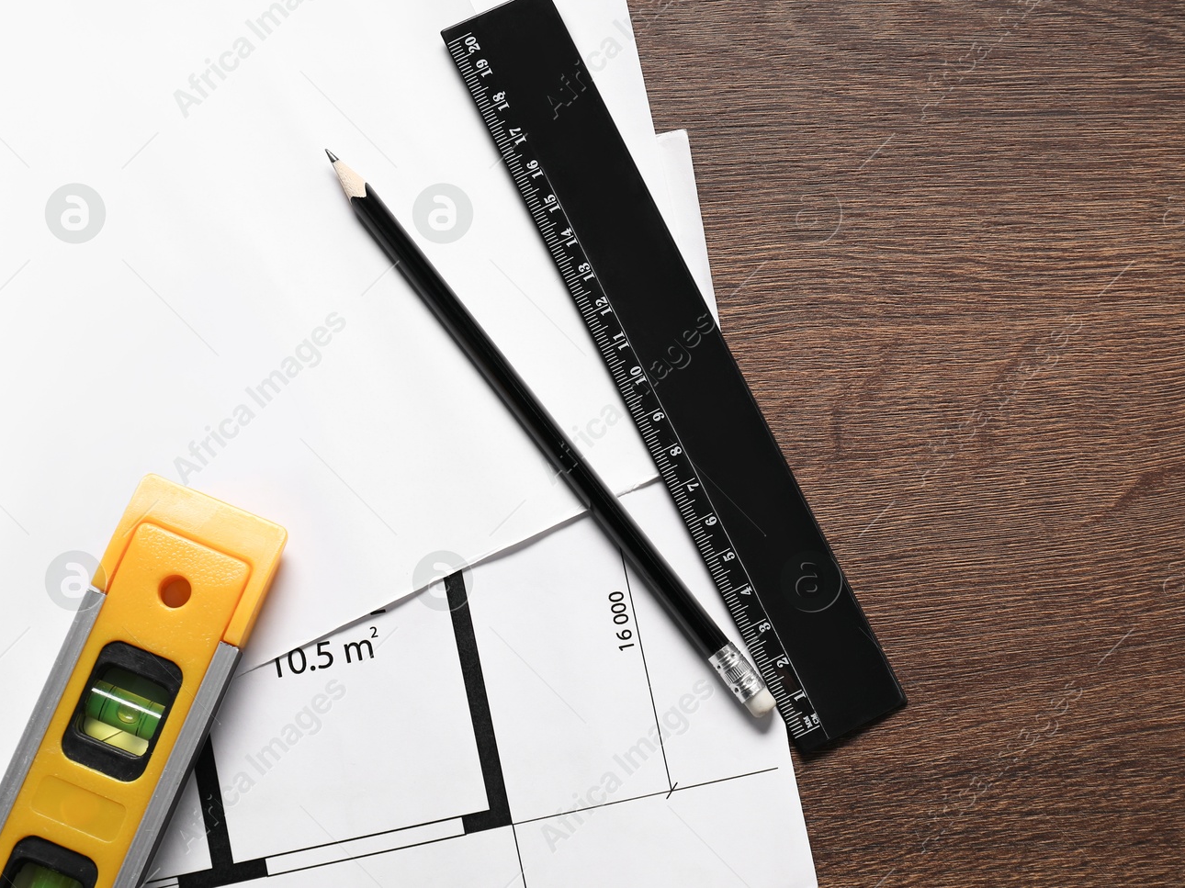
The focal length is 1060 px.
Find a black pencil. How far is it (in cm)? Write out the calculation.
Location: (556, 442)
Edges: (326, 151), (767, 711)
Size in the image = sqrt((767 - 326)^2 + (711 - 151)^2) = 713 px
True size ≈ 18.5 cm
Distance from the camera = focal length * true size / size in the image = 1060 * 18.5 / 713 = 27.5 cm
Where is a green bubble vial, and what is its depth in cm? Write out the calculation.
Location: (124, 711)
Edges: (85, 699), (162, 721)
Size in the image = sqrt((162 - 85)^2 + (721 - 699)^2) = 80 px
True size ≈ 1.9 cm
Distance from the camera = focal length * true size / size in the image = 1060 * 1.9 / 80 = 25.2 cm
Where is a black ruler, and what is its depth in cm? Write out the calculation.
Location: (673, 370)
Edges: (491, 11), (850, 728)
Size in the image = sqrt((850 - 491)^2 + (728 - 11)^2) = 802 px
True size ≈ 21.3 cm
Distance from the camera = focal length * true size / size in the image = 1060 * 21.3 / 802 = 28.2 cm
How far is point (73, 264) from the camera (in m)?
0.273
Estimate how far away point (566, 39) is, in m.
0.284
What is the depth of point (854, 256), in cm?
28.8
